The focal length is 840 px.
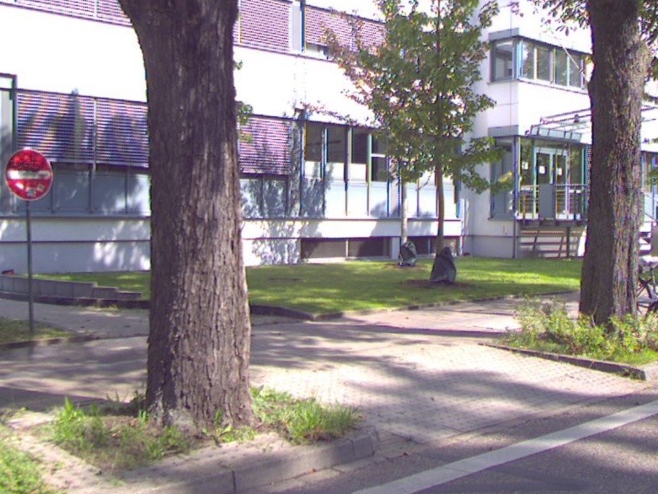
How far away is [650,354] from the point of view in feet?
29.7

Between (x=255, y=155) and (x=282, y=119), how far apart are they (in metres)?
1.90

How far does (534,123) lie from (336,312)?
16.7 metres

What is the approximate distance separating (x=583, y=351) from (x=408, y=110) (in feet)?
27.1

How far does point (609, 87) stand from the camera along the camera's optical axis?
9.83 m

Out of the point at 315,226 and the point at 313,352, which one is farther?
the point at 315,226

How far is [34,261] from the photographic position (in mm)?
17554

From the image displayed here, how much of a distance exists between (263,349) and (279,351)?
0.26m

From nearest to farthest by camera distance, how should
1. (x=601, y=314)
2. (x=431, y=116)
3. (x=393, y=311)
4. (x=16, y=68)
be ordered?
1. (x=601, y=314)
2. (x=393, y=311)
3. (x=431, y=116)
4. (x=16, y=68)

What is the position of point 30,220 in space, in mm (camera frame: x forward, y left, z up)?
(17393, 6324, 531)

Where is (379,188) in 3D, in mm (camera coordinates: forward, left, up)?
(24974, -1488, 1674)

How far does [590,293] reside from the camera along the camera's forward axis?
10165mm

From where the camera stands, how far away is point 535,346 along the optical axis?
9.70 metres

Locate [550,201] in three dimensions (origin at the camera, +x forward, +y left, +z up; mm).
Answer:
(26014, -6767, 1350)

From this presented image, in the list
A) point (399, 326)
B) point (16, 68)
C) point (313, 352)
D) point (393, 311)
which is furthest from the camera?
point (16, 68)

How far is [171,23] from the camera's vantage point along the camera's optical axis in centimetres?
554

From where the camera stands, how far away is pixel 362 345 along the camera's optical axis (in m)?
9.65

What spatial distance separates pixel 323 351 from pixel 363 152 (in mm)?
17581

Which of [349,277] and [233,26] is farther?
[349,277]

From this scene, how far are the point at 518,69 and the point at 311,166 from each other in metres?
8.18

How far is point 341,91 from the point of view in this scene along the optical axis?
77.5 ft

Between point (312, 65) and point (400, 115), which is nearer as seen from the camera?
point (400, 115)

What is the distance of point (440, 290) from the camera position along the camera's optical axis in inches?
603
